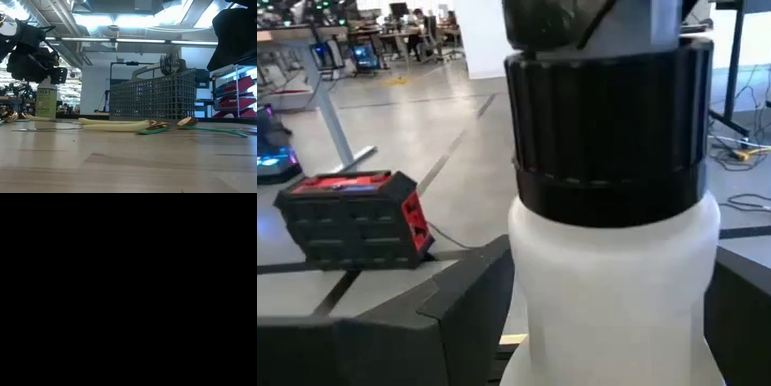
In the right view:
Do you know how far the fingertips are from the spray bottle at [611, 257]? ~45 millimetres
